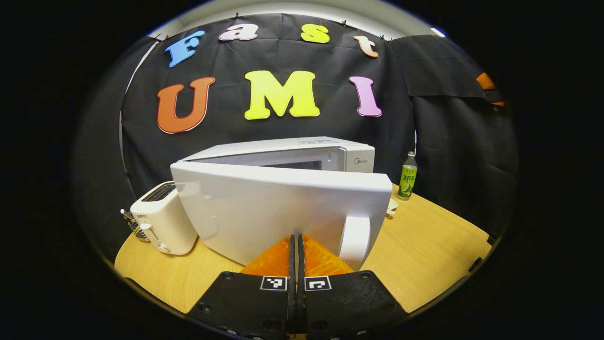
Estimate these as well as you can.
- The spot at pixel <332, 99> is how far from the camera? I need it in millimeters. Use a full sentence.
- Measured from the camera, the spot at pixel <332, 99> is 667 mm away.
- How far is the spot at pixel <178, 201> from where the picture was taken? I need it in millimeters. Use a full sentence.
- Looking through the camera, the spot at pixel <178, 201> is about 267 mm away.
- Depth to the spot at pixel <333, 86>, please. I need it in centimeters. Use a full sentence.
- The spot at pixel <333, 86> has a depth from the camera of 65.3 cm.
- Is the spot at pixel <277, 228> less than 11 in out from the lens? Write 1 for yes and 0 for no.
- 1
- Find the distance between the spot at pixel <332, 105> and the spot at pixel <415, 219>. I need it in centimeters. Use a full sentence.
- Measured in 3D, the distance from the spot at pixel <332, 105> to the spot at pixel <415, 219> is 67.0 cm.
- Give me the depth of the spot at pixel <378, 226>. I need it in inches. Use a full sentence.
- Along the camera's viewing axis, the spot at pixel <378, 226> is 4.9 in out.
